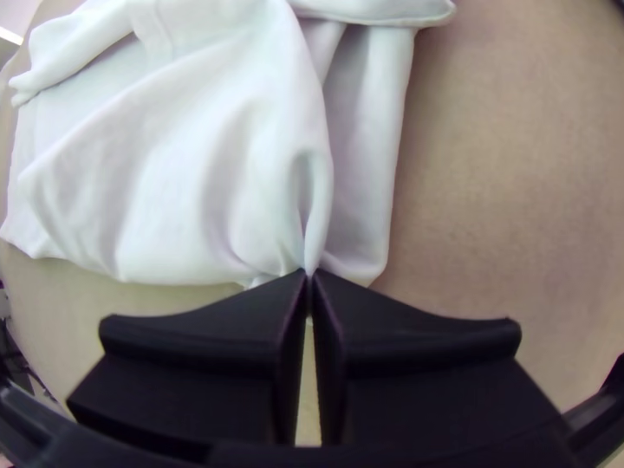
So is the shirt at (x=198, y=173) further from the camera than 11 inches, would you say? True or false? False.
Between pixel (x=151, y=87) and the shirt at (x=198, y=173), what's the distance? Roughly 63 millimetres in a straight line.
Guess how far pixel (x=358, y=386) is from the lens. Its depth is about 39 millimetres.
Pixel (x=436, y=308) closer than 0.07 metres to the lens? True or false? False.
